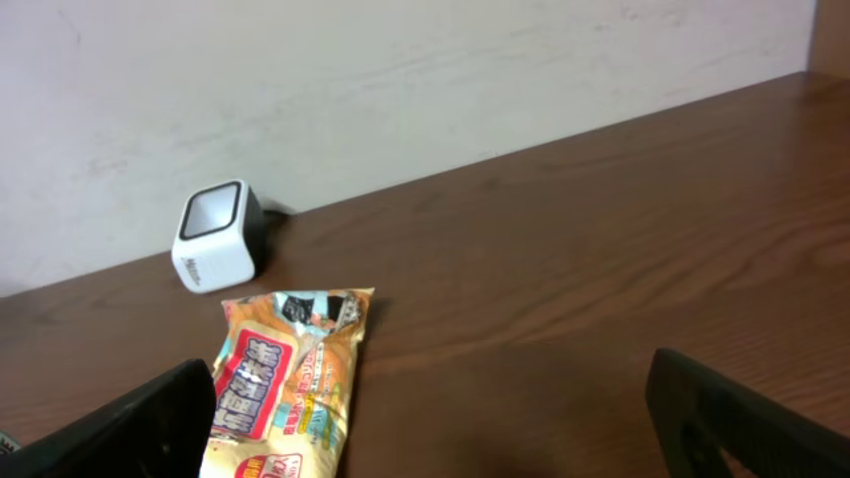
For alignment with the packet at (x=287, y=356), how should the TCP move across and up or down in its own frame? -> You'd move 9.8 centimetres left and 13.8 centimetres down.
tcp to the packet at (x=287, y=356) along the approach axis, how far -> Around 17.6 centimetres forward.
